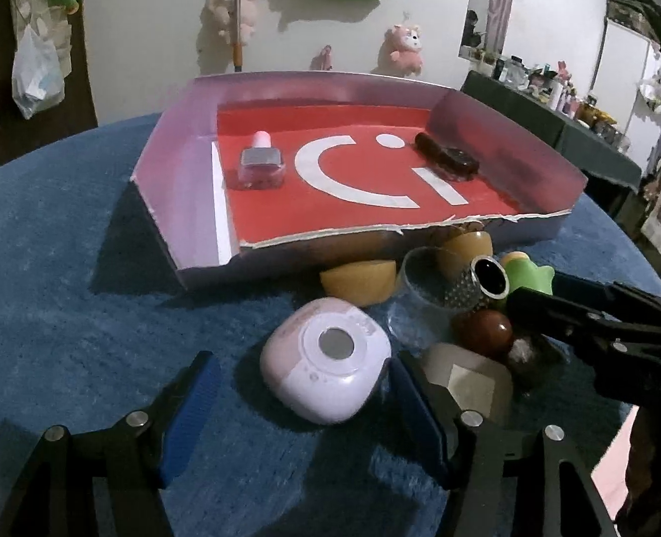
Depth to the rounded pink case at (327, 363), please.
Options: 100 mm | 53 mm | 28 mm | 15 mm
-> 100 mm
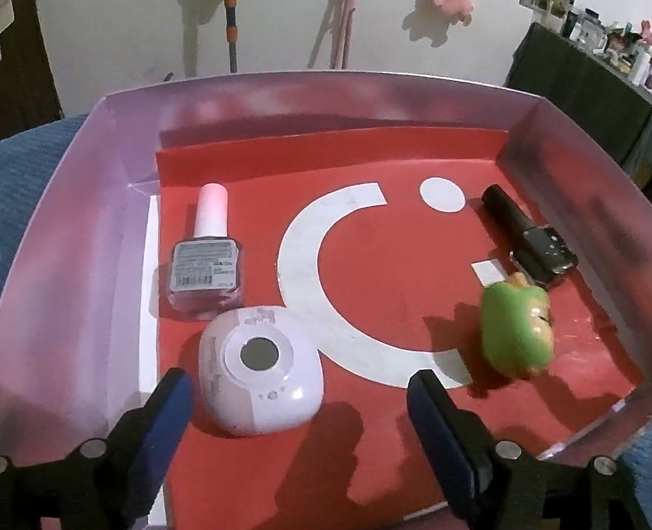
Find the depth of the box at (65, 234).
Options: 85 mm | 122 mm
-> 122 mm
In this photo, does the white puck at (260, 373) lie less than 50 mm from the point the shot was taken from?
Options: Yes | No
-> No
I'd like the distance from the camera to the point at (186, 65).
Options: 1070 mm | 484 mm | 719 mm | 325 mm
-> 1070 mm
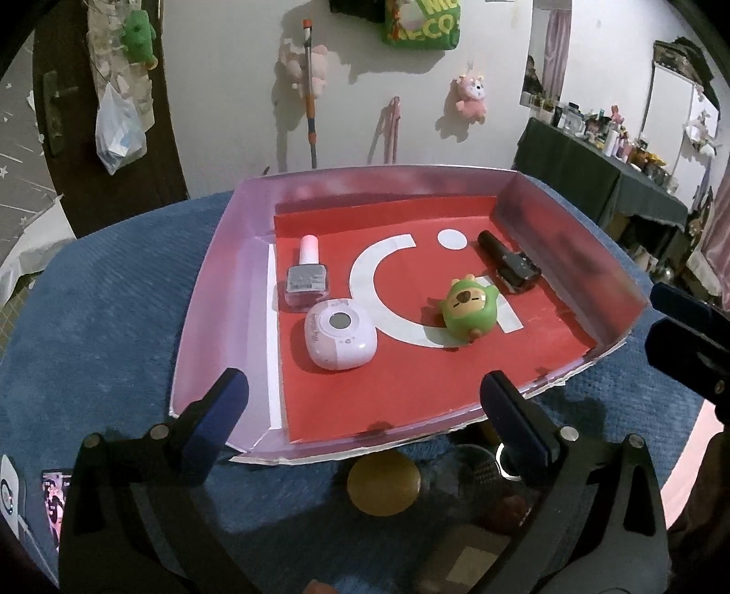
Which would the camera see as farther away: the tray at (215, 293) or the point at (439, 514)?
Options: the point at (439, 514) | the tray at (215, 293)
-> the tray at (215, 293)
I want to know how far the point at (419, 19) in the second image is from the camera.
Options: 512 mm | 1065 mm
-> 1065 mm
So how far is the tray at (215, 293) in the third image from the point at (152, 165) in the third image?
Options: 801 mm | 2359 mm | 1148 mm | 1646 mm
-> 1148 mm
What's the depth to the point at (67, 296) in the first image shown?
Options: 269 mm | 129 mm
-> 129 mm
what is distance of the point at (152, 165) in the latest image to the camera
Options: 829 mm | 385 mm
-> 829 mm
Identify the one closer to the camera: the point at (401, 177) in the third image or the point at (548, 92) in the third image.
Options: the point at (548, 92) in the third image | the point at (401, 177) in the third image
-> the point at (401, 177) in the third image
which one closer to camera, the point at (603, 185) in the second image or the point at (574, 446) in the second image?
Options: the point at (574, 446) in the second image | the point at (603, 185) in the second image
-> the point at (574, 446) in the second image
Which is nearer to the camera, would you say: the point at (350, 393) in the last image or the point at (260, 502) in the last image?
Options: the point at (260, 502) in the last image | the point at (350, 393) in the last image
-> the point at (260, 502) in the last image
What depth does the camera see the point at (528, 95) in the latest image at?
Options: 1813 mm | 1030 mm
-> 1030 mm
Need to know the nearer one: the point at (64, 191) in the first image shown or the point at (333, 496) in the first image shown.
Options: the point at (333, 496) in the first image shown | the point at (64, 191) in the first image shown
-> the point at (333, 496) in the first image shown
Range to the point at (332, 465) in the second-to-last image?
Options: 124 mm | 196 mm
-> 124 mm
